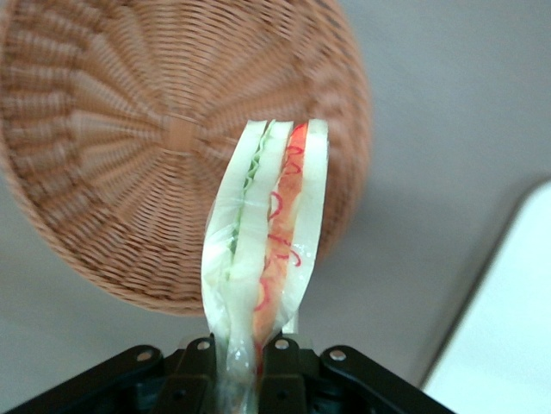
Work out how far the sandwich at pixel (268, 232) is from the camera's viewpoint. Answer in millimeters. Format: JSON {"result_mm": 143}
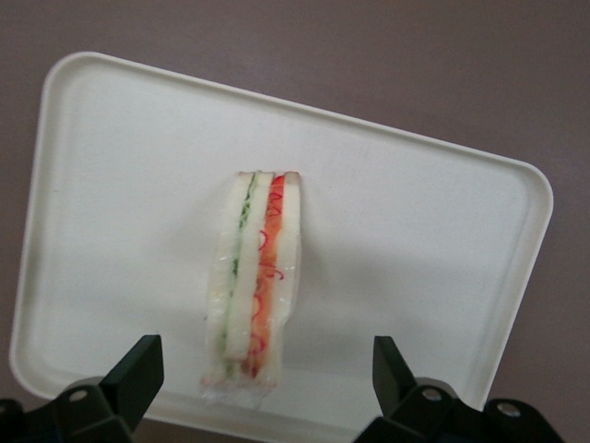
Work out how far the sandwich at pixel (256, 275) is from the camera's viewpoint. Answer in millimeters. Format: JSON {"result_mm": 199}
